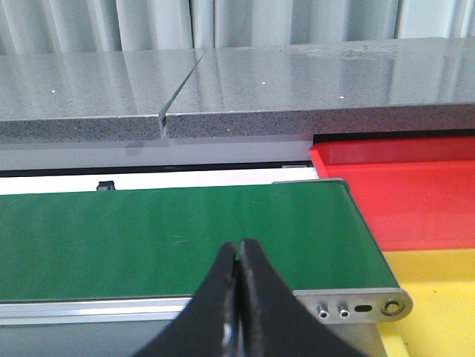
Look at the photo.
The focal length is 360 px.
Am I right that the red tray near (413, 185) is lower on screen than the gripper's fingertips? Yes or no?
No.
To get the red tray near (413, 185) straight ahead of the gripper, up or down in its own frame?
For pointing at the red tray near (413, 185), the required vertical shift in the gripper's frame is down.
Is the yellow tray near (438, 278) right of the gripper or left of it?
To reach the yellow tray near (438, 278), the hand has to go right.
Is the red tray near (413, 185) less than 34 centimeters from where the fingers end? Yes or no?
no
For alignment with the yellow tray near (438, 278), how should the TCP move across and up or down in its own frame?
The alignment correction needed for the yellow tray near (438, 278) in the tool frame is 18 centimeters right and 14 centimeters down.
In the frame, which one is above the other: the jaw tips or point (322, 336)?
The jaw tips appear above point (322, 336) in the frame.
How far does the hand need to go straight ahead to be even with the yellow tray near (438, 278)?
To be level with the yellow tray near (438, 278), the gripper must still advance 18 centimeters.
